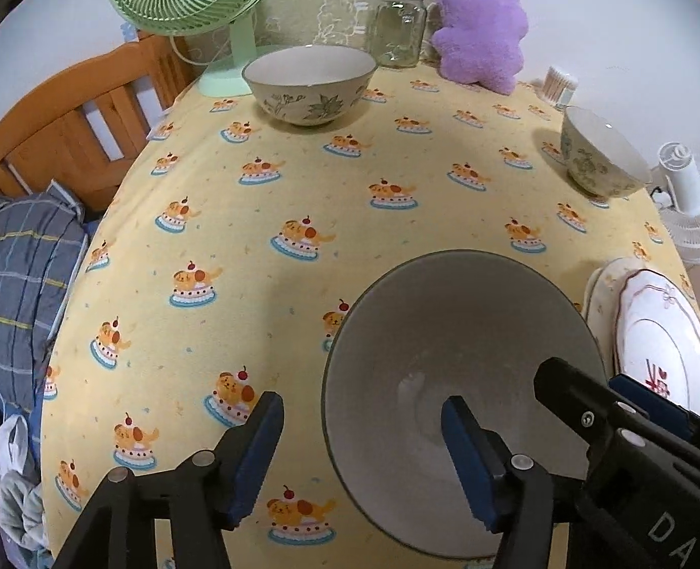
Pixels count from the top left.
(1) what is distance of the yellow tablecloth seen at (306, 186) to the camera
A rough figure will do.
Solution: 245 millimeters.
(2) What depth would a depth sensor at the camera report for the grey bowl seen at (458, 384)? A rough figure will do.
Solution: 131 millimeters.
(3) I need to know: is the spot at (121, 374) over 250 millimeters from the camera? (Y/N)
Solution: N.
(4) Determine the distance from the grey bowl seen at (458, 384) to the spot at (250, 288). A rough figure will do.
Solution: 141 millimeters.
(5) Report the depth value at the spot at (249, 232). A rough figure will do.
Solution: 221 millimeters.
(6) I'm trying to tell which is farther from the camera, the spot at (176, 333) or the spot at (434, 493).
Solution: The spot at (176, 333).
